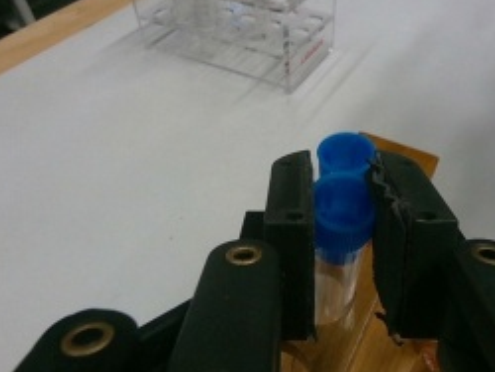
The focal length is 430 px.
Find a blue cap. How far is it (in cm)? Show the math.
Pixel: (343, 204)
Opposite edges: (344, 175), (344, 262)
Span in the image = 262 − 175 = 87 px
Physical span ≈ 1.9 cm
Distance from the camera = focal length × physical span ÷ span in the image = 430 × 1.9 ÷ 87 = 9.4 cm
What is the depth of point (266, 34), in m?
0.318
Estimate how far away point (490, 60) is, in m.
0.376
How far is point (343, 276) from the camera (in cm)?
10.0
